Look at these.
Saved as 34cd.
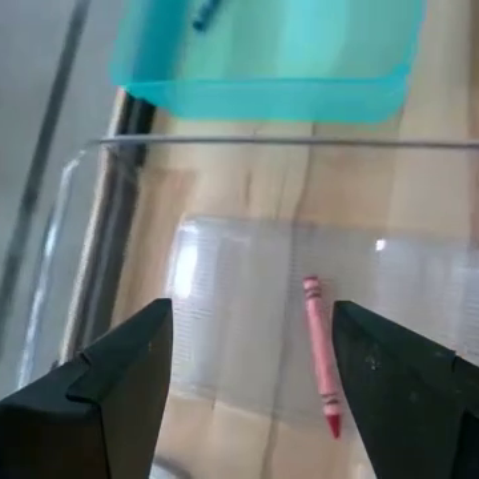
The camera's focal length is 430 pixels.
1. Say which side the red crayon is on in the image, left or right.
Right.
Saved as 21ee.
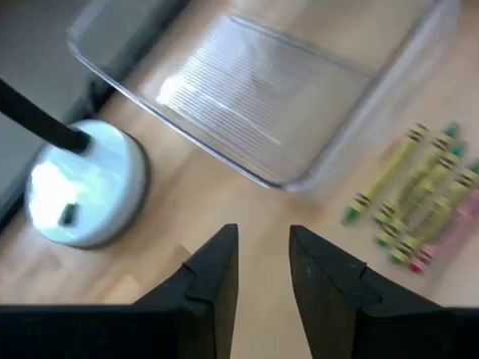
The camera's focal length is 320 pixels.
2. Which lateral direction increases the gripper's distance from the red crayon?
Left.
